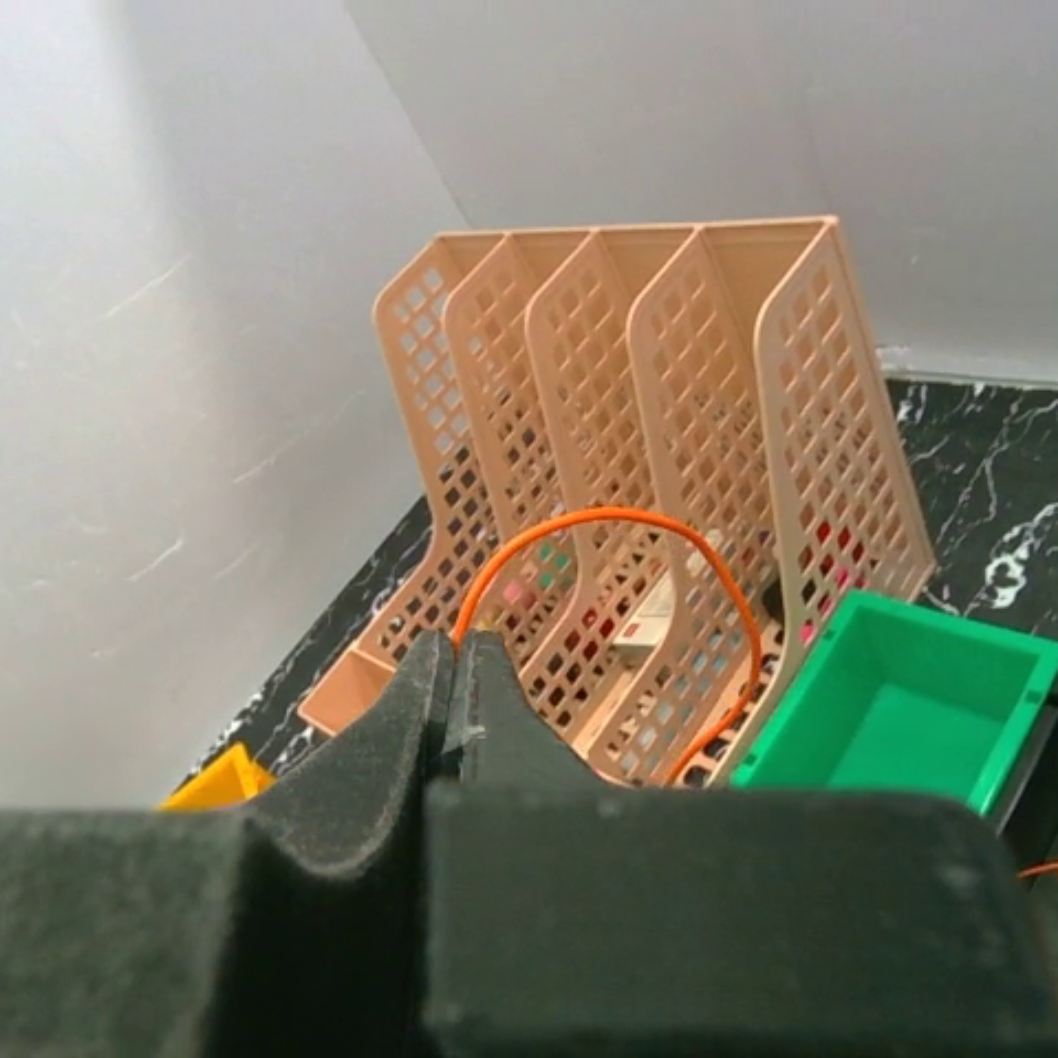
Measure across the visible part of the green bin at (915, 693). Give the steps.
Actual size: about 11.6 cm
Edges: (792, 687), (1021, 747)
Size in the image = sqrt((1021 - 792)^2 + (747 - 687)^2) = 237 px
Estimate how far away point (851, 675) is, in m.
0.56
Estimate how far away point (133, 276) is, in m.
0.79
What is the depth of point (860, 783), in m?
0.56
